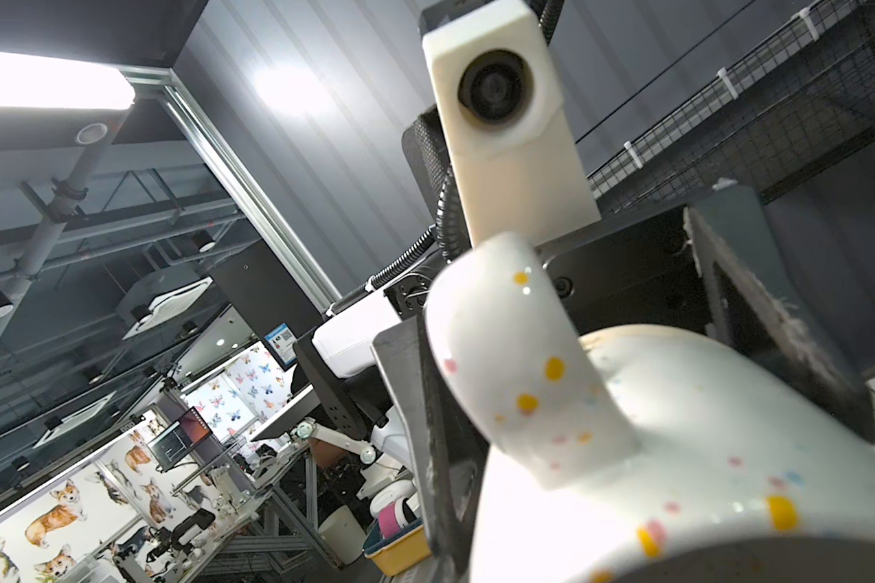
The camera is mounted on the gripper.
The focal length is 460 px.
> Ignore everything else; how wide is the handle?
About 0.017 m
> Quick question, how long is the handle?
About 0.033 m
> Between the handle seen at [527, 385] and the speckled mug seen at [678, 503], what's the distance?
About 0.022 m
